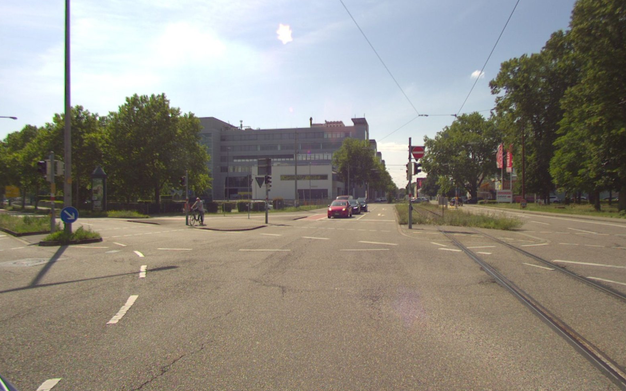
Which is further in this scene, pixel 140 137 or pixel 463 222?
pixel 140 137

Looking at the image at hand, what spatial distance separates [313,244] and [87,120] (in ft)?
157

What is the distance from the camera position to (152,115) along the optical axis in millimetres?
54290

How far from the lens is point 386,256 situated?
1024cm

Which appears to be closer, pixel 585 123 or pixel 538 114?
pixel 585 123

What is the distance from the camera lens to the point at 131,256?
11.1m

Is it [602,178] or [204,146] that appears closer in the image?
[602,178]

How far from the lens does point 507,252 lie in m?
10.6

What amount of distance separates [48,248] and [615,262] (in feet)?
53.3

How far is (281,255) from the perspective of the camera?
10704mm

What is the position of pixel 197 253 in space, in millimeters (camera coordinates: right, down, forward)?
(-3234, 1582, 11353)

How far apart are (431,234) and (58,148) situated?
154 ft

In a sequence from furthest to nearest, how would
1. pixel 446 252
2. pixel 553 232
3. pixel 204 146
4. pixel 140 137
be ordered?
pixel 204 146 > pixel 140 137 > pixel 553 232 > pixel 446 252

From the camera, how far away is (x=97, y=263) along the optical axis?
9.65m

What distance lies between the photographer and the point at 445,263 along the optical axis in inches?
349

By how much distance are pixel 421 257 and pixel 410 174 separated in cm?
918

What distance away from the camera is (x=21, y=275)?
8332mm

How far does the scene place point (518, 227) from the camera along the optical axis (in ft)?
61.9

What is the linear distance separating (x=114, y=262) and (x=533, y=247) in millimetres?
11667

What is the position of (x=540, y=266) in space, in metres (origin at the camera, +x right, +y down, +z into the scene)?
(4.79, 1.46, 8.26)

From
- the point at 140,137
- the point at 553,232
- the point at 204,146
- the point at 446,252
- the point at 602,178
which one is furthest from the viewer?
the point at 204,146

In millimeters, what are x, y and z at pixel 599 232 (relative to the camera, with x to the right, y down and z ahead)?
(12313, 1526, 16783)

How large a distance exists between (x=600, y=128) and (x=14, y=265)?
4018cm
